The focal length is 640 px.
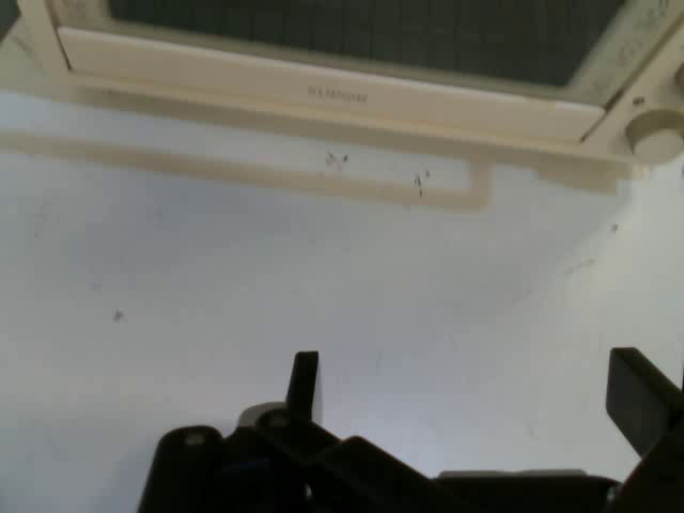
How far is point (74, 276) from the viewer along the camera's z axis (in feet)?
1.507

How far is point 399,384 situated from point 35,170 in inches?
12.34

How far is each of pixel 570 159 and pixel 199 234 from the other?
0.322 m

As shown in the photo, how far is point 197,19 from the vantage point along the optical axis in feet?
1.439

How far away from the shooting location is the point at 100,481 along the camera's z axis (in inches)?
16.05

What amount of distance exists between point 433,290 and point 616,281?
15.1 cm

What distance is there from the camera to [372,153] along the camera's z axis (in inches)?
21.14

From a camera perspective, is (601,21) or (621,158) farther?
(621,158)

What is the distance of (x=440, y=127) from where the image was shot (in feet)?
1.672

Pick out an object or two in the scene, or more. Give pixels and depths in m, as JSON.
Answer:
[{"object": "cream toaster oven", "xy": [321, 91], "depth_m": 0.479}]

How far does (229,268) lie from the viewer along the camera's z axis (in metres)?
0.478

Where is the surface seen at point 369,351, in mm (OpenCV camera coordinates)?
(19, 69, 466)

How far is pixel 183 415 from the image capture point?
1.412ft

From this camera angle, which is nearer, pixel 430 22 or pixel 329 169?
pixel 430 22

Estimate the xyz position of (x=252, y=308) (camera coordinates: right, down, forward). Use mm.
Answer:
(-65, 38, 467)

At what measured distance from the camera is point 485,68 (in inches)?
18.12

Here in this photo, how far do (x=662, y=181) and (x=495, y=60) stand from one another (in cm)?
21.9
